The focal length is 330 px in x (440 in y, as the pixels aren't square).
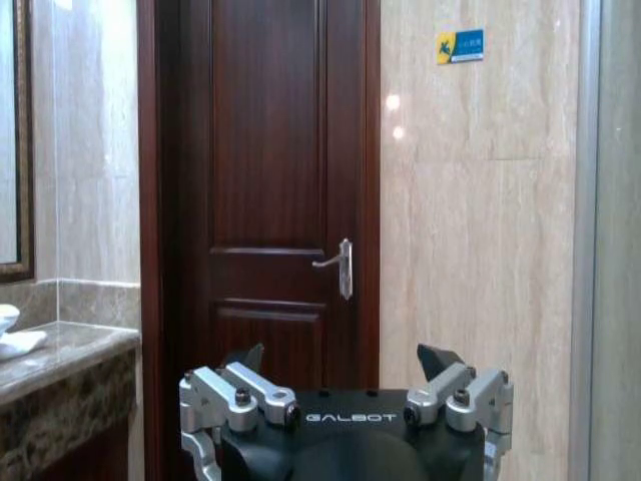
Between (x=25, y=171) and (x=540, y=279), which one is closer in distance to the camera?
(x=540, y=279)

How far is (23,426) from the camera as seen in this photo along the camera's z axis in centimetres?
80.4

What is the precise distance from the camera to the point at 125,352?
1093mm

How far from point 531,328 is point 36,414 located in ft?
4.250

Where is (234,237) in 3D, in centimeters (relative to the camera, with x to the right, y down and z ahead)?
(-32.3, -2.0, 116.8)

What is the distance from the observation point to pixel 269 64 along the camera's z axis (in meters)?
1.119

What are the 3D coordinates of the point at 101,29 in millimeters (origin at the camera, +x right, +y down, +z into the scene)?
(-819, -592, 1188)

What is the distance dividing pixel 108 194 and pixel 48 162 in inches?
10.36

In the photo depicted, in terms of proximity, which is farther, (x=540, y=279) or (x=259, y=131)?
(x=259, y=131)

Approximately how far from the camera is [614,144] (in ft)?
2.498

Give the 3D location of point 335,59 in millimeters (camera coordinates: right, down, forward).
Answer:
(32, -455, 1066)

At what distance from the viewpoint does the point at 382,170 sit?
95.1cm

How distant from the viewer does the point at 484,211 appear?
0.888 metres

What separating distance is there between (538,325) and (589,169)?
316 mm

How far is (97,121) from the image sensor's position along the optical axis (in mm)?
1197

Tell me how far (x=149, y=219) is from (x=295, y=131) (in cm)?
54.8

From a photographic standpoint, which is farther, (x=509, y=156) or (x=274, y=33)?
(x=274, y=33)

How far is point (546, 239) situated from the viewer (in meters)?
0.855

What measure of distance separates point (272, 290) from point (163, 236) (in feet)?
1.333

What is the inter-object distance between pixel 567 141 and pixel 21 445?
1.490 m

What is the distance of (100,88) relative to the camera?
119.5 centimetres
